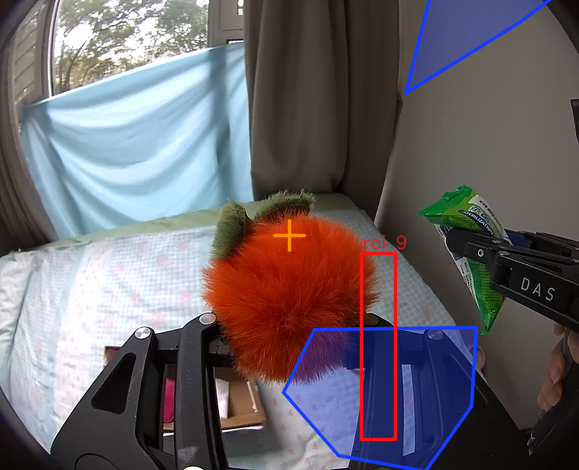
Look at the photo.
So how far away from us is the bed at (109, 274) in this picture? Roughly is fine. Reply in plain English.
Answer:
The depth of the bed at (109, 274) is 54 cm.
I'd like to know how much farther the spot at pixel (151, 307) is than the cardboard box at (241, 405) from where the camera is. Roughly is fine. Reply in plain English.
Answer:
Depth-wise, the spot at pixel (151, 307) exceeds the cardboard box at (241, 405) by 16 cm.
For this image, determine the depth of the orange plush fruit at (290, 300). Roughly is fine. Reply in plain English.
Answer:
The image puts the orange plush fruit at (290, 300) at a depth of 7 cm.
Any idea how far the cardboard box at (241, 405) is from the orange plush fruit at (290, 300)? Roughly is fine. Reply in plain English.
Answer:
Between the cardboard box at (241, 405) and the orange plush fruit at (290, 300), the distance is 43 cm.
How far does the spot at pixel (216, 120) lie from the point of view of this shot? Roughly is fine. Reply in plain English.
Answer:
Seen from the camera, the spot at pixel (216, 120) lies at a depth of 83 cm.
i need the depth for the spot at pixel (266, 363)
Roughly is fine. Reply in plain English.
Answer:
The spot at pixel (266, 363) sits 6 cm from the camera.
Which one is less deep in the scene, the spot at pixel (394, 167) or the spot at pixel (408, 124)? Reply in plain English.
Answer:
Depth-wise, of the spot at pixel (394, 167) and the spot at pixel (408, 124), the nearer is the spot at pixel (408, 124).
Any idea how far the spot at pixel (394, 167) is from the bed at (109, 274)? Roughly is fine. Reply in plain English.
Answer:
The bed at (109, 274) lies at a distance from the spot at pixel (394, 167) of about 114 cm.
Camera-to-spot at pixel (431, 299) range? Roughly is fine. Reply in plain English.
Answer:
The camera is separated from the spot at pixel (431, 299) by 50 cm.
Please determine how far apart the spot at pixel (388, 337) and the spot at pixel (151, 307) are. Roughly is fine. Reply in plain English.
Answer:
The distance separating the spot at pixel (388, 337) and the spot at pixel (151, 307) is roughly 61 cm.
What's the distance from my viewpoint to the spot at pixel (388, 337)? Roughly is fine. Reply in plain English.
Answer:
The camera depth at the spot at pixel (388, 337) is 7 cm.
